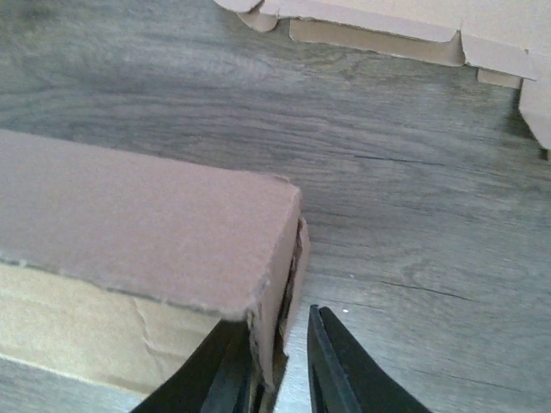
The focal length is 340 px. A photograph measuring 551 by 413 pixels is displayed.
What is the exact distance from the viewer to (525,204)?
26.7 cm

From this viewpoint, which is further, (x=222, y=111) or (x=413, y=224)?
(x=222, y=111)

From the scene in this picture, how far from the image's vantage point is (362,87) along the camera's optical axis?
0.302m

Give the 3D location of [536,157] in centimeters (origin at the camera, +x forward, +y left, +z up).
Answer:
(27.4, -21.7, 4.1)

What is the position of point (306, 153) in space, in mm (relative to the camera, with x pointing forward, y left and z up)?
(295, -29, 46)

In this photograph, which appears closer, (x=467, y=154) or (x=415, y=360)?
(x=415, y=360)

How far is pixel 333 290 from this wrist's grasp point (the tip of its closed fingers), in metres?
0.183

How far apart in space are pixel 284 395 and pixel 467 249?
0.183 metres

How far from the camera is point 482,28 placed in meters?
0.296

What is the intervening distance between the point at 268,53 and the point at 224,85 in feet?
0.171

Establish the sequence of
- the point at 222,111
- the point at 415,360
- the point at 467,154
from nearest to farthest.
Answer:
the point at 415,360
the point at 467,154
the point at 222,111

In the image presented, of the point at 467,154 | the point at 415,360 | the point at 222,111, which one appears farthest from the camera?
the point at 222,111

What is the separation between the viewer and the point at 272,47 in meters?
0.320

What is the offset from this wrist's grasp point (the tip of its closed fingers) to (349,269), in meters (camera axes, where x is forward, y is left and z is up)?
(0.176, -0.059, -0.017)

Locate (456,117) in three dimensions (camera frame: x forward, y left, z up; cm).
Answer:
(28.7, -15.8, 7.7)

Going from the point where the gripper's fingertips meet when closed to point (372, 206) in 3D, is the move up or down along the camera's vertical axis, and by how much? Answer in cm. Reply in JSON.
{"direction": "up", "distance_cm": 3.5}

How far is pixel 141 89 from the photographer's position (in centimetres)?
32.5

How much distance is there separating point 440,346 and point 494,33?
0.889 ft

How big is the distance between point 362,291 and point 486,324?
3.73 inches

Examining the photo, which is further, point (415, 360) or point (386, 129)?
point (386, 129)

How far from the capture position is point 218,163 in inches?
11.86

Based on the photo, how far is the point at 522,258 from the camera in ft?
0.850

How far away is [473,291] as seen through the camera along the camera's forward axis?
0.258m

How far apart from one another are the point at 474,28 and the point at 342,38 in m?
0.118

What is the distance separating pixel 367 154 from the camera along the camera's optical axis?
0.289 meters

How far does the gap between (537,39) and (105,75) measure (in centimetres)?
40.0

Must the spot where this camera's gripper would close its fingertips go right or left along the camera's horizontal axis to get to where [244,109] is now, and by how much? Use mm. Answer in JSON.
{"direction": "left", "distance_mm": 28}
